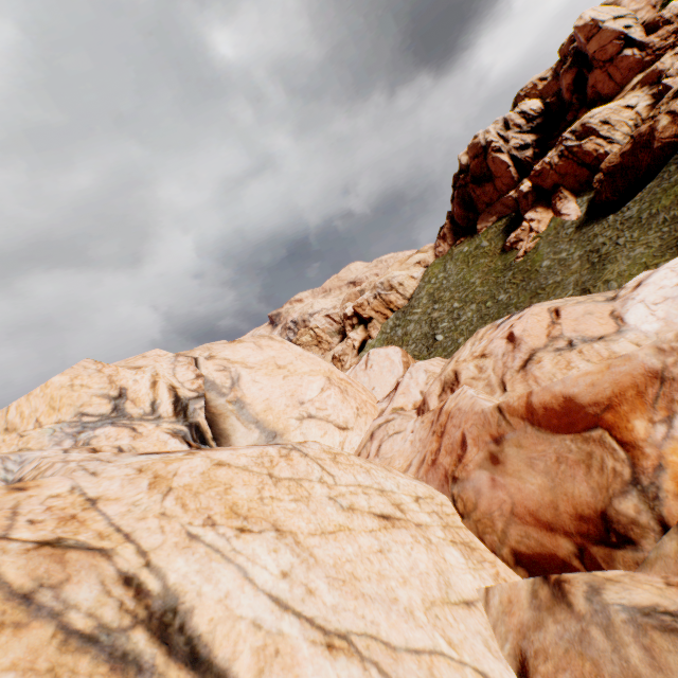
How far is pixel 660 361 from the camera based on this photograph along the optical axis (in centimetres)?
545

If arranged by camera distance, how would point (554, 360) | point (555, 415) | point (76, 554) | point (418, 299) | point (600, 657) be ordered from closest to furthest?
1. point (76, 554)
2. point (600, 657)
3. point (555, 415)
4. point (554, 360)
5. point (418, 299)

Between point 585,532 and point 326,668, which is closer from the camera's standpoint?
point 326,668

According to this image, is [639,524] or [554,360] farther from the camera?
[554,360]

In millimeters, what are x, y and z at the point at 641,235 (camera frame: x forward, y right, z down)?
(23469, 20939, -7151)

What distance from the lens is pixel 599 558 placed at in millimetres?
5352

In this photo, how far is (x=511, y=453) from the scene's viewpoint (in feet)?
23.2

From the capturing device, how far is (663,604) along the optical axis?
395 centimetres

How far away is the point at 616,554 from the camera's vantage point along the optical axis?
5.15m

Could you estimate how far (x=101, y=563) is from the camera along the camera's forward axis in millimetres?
3520

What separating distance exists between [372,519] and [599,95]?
172 feet

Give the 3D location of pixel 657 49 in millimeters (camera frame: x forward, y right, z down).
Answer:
(33625, 31576, -28739)

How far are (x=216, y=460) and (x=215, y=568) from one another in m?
2.55

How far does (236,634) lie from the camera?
3.46m

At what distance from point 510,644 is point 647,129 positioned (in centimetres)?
3648

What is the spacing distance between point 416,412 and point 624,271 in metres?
19.9

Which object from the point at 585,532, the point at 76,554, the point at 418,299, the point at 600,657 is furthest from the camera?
the point at 418,299

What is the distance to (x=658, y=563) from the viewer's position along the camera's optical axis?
4.77 m

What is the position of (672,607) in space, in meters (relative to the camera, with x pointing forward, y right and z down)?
(3.88, 3.81, 3.07)

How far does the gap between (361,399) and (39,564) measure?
567 inches

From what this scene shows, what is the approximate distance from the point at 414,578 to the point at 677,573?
3499 millimetres

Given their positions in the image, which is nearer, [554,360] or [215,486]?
[215,486]

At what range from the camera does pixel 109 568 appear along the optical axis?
11.5 ft
